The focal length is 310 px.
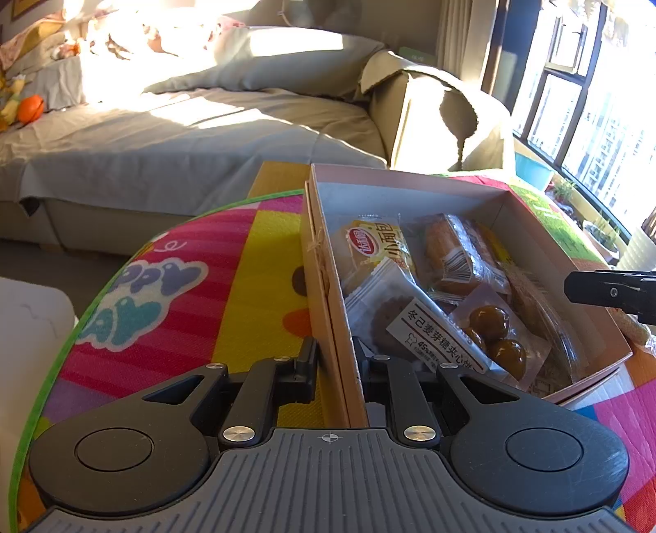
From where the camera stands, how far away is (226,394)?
8.1cm

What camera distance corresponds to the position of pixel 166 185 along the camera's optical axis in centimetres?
65.1

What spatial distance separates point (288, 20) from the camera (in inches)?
37.05

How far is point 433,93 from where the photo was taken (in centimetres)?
53.1

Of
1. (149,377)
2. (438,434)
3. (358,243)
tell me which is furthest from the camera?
(358,243)

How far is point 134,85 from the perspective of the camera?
94.6 cm

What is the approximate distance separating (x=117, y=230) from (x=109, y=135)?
28.0cm

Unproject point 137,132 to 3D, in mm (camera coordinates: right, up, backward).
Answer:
(-508, 366, -636)

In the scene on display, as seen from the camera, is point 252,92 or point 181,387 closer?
point 181,387

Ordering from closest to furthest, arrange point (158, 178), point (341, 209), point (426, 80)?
point (341, 209)
point (426, 80)
point (158, 178)

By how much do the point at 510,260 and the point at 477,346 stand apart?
12.6 centimetres

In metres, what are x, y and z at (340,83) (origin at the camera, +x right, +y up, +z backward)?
(0.044, 0.708, -1.005)

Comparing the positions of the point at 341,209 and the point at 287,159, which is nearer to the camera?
the point at 341,209

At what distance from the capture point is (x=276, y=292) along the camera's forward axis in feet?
0.682

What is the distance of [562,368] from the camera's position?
0.489 feet

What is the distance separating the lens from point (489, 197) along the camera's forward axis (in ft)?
0.828

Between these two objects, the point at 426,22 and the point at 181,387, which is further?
the point at 426,22

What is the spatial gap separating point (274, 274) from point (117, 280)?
12.9 cm

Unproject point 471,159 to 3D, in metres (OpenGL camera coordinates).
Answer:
(0.329, 0.256, -0.622)

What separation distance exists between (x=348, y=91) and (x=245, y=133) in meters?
0.584

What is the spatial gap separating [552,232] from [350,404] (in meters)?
0.422

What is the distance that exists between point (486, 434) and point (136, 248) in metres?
0.964

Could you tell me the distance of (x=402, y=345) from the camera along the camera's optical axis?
15.4cm
